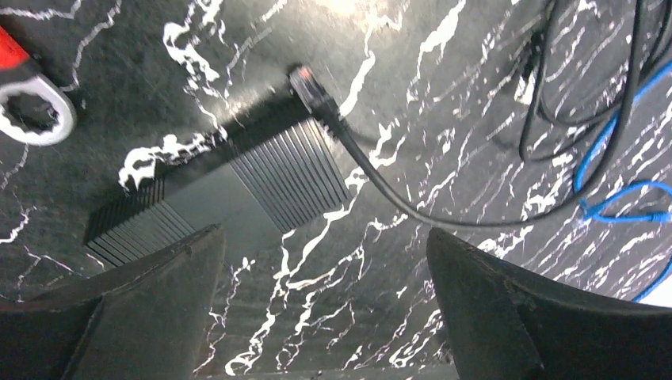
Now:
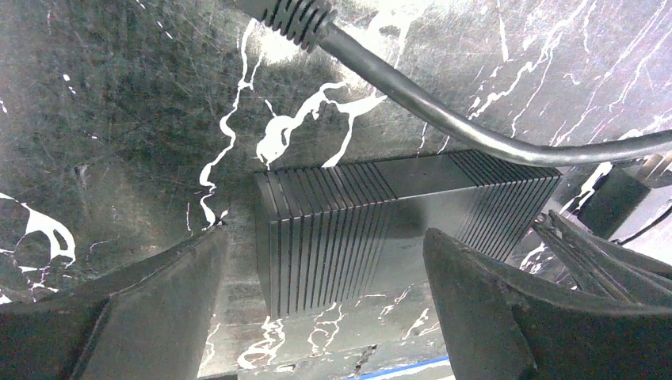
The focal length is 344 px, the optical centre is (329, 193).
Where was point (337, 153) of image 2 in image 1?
[320, 236]
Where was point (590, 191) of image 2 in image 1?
hidden
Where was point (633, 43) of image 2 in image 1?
[477, 197]
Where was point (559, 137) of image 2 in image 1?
hidden
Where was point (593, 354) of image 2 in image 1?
on the gripper
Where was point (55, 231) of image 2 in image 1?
hidden
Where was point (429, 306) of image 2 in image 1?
[363, 344]
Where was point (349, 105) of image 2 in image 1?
[330, 215]
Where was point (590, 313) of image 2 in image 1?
on the gripper
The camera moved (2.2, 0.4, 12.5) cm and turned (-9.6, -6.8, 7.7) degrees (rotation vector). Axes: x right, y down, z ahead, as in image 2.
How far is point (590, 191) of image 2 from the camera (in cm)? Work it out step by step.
Same point in image 1: hidden, so can't triangulate
Depth ≈ 23.5 cm
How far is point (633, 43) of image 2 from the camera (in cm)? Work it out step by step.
Same point in image 1: (477, 197)
Lens distortion: small
Corrected for the turn = (477, 197) rotated by (9.6, 6.8, -7.7) degrees = (526, 113)
Parallax in x = 526 − 633 = -107 px
Pixels from centre = 526 − 329 = 197 px
Depth = (focal length × move right − pixels from centre × move ahead) ÷ parallax = (344 × 2.2 − 197 × 12.5) ÷ (-107) = (756.8 − 2462.5) ÷ (-107) = -1705.7 ÷ (-107) = 15.9 cm
